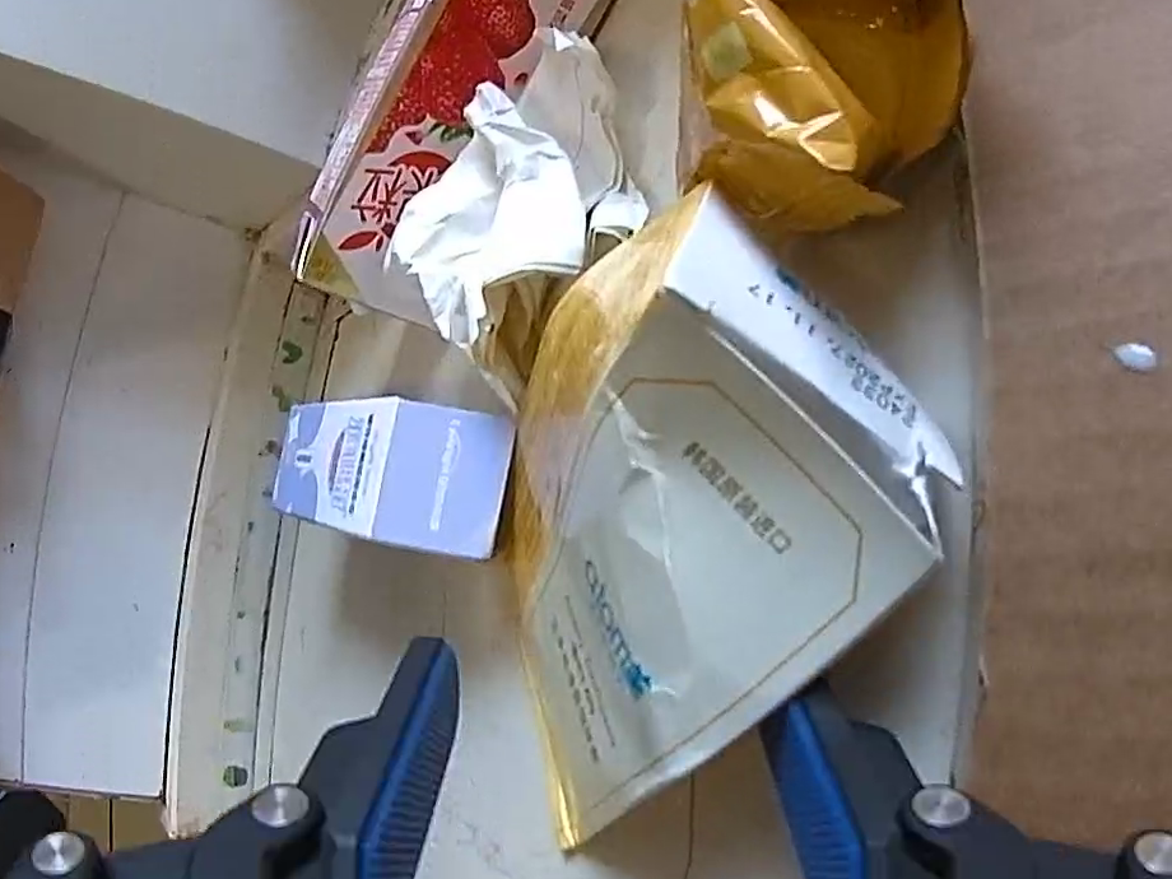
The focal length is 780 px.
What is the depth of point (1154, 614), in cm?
7.8
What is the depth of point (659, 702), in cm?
10.8
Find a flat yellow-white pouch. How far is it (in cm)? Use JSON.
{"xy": [706, 542], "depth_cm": 10.0}
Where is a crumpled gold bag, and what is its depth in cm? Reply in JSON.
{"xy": [822, 55], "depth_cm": 10.2}
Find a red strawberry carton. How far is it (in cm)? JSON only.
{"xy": [463, 71], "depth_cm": 20.6}
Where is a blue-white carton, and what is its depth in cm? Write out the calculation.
Position in the image: (401, 475)
Edge pixels: (378, 543), (404, 398)
Size in the image = √((404 − 378)² + (543 − 398)²) = 147 px
Physical size ≈ 3.5 cm
Depth = focal length × physical size ÷ size in the image = 780 × 3.5 ÷ 147 = 18.6 cm
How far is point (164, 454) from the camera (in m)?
0.299
